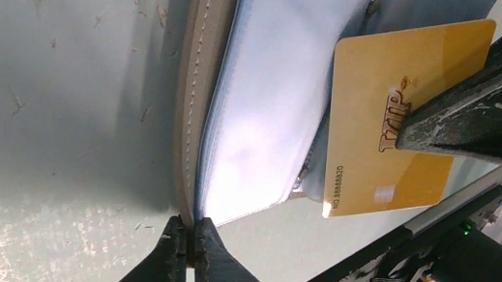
In a straight line, how far is the card from the fingertips? No need to be exact. Approximately 9 centimetres.
